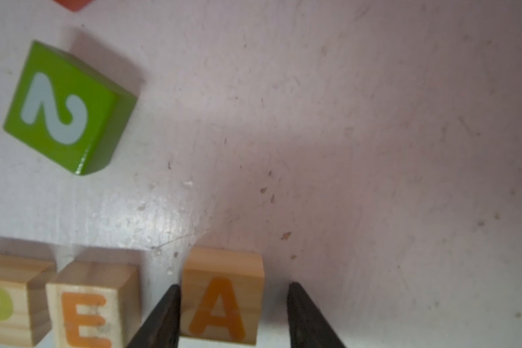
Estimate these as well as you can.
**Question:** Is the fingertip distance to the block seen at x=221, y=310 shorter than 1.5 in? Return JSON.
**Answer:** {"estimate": true}

